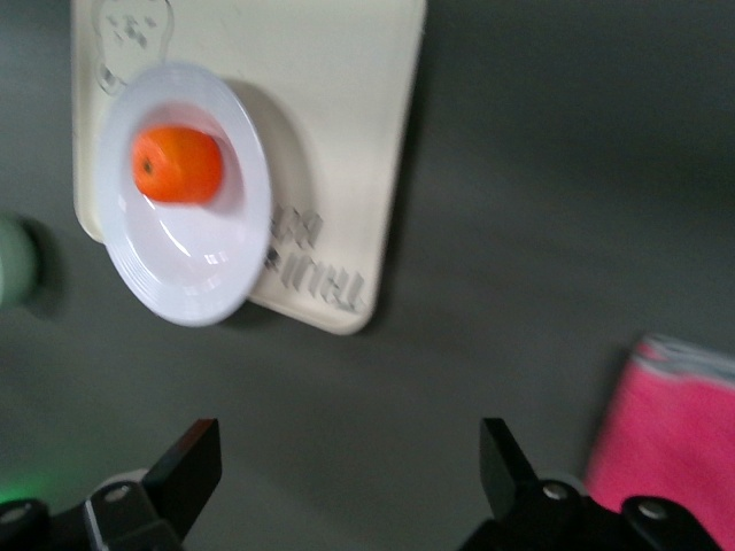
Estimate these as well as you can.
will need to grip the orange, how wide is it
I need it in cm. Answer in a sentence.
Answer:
To grasp the orange, the gripper must open about 7.1 centimetres.
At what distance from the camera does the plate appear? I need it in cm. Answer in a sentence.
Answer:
Judging by eye, the plate is 42.4 centimetres from the camera.
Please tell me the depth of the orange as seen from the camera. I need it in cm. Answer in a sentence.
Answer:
The camera is separated from the orange by 35.0 centimetres.
